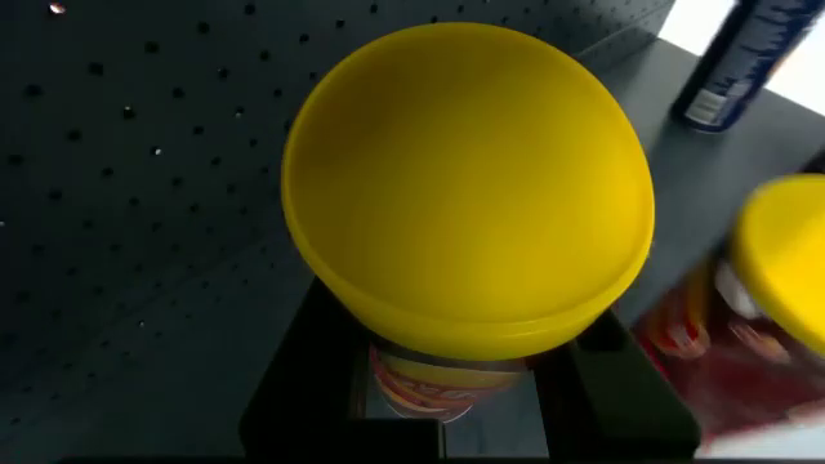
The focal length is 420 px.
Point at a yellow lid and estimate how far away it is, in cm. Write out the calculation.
Position in the image: (465, 193)
Endpoints: (375, 40), (558, 345)
Apparent span = √((558 − 375)² + (345 − 40)²) = 356 px
True span ≈ 6.6 cm
Depth = focal length × true span / apparent span = 420 × 6.6 / 356 = 7.8 cm
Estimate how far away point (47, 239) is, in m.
0.237
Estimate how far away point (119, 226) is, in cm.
26.0
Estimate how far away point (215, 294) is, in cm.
34.4
